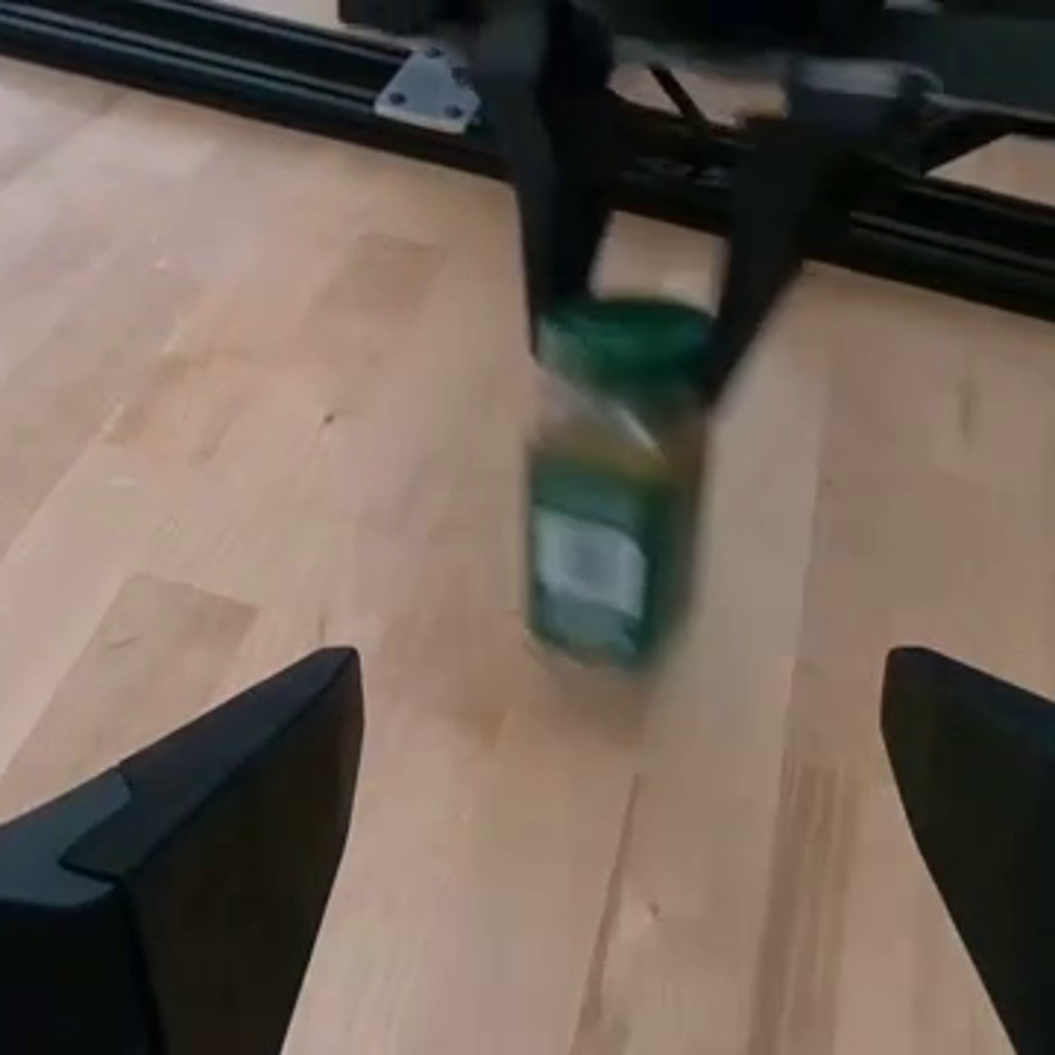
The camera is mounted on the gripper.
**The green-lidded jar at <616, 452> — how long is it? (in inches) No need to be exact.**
4 in

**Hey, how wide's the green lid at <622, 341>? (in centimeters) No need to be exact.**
4 cm

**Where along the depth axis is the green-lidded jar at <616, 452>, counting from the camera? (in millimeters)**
242 mm

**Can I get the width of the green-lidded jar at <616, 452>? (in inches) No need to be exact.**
2 in

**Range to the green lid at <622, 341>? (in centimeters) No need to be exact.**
23 cm

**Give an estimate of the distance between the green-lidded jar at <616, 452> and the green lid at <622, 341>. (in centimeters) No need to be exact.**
3 cm

